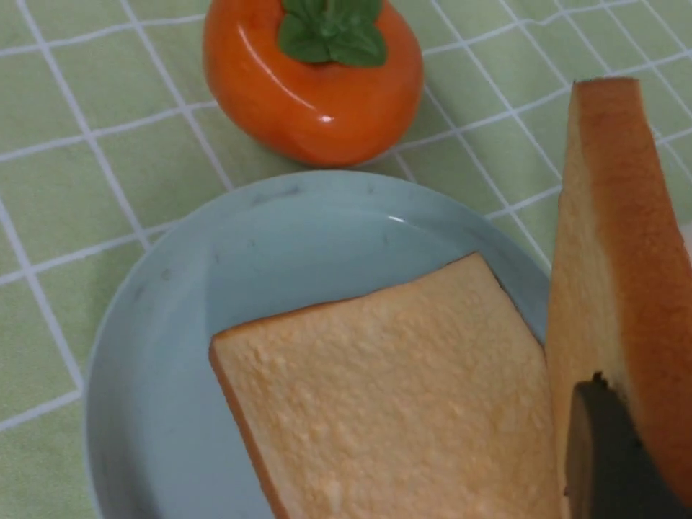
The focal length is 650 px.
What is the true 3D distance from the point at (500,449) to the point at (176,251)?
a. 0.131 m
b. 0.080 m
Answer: a
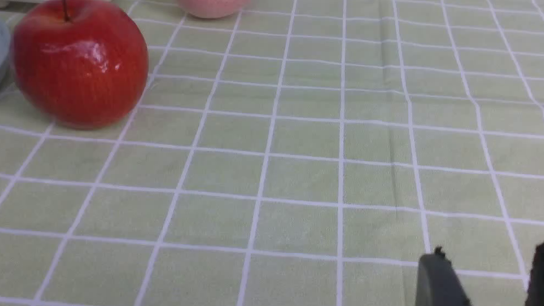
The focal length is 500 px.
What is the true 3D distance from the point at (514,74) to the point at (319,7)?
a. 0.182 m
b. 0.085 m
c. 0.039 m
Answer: a
